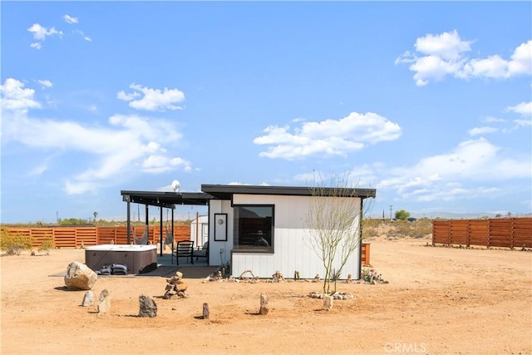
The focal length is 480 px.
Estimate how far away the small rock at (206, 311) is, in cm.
831.2
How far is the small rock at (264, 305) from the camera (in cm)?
859.4
